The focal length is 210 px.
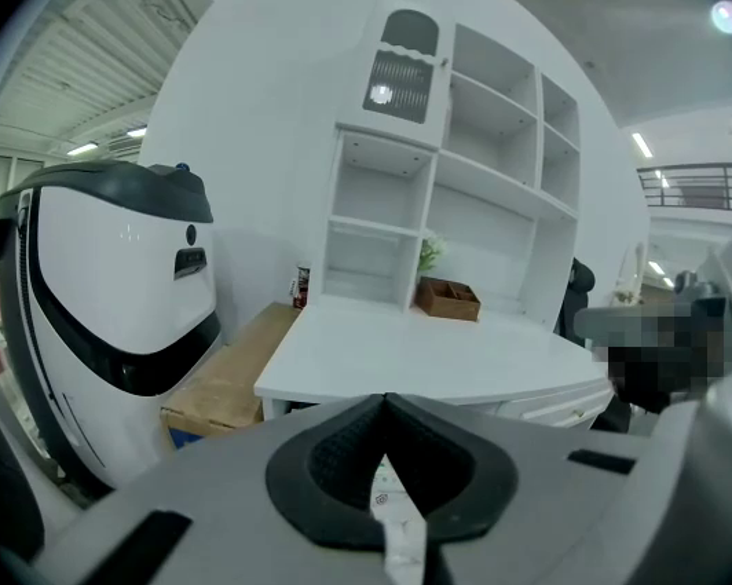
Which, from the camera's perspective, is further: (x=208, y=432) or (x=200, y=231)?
(x=200, y=231)

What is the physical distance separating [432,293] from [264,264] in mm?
642

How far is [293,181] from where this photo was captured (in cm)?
72.5

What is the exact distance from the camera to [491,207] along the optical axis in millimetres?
791

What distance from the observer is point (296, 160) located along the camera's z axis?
2.315 ft

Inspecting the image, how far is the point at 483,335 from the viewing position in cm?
54.1

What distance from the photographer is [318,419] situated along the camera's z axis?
78 mm

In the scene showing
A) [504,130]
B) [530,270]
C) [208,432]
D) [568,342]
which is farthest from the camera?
[530,270]

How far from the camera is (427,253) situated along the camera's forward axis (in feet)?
2.12

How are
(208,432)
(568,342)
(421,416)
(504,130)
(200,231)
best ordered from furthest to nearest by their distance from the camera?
(504,130)
(568,342)
(200,231)
(208,432)
(421,416)

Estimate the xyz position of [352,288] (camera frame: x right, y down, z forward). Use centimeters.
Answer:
(-5.1, -1.6, 79.7)

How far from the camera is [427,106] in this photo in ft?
1.52

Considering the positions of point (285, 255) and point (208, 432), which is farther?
point (285, 255)

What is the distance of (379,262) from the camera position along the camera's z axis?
2.653 feet

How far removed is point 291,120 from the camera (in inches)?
26.05

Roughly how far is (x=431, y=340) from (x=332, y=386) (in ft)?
0.91

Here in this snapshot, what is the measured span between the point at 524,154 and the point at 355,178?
66.4 cm

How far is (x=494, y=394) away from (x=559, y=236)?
888 mm

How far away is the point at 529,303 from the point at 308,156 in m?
1.18

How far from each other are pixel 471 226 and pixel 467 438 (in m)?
0.92

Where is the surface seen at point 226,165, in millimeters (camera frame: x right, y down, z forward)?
(-563, -503, 681)

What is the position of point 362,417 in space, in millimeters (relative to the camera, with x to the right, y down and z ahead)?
(-2, 55, 83)
